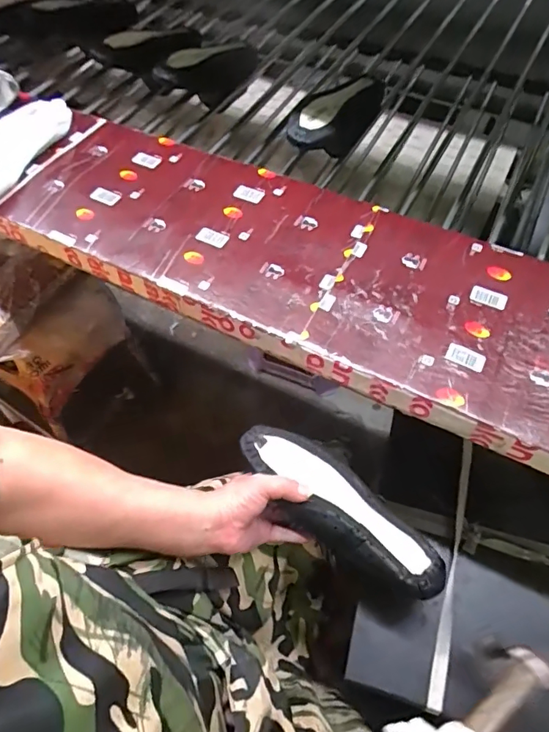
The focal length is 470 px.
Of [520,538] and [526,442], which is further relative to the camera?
[520,538]

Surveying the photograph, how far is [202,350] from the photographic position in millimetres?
1434

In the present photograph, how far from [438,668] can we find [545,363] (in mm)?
358

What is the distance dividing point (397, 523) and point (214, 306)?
1.072 ft

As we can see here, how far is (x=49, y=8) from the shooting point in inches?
39.75

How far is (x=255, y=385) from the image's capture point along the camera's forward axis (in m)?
1.302

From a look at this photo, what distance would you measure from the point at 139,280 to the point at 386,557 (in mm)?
435

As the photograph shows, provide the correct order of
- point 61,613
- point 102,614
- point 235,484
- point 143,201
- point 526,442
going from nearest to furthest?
point 61,613, point 102,614, point 526,442, point 235,484, point 143,201

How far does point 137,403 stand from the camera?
1225mm

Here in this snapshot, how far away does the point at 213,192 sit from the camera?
65.4 cm

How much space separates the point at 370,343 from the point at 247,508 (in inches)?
8.90

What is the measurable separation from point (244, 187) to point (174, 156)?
14.6 centimetres

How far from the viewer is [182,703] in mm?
296

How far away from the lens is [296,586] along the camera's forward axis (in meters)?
0.668

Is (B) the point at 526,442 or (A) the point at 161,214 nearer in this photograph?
(B) the point at 526,442

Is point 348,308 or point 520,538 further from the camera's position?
point 520,538

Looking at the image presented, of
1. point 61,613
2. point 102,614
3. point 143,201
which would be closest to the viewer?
point 61,613

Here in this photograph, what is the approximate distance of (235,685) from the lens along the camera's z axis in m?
0.446

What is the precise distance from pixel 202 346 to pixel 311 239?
0.877m

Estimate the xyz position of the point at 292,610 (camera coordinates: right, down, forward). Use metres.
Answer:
(0.026, 0.347, 0.665)

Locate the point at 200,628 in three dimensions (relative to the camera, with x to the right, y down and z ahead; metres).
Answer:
(-0.076, 0.270, 0.480)

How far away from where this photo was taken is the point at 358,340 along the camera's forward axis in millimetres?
519

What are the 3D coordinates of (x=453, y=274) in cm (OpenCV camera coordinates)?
(21.4, -10.9, 55.9)
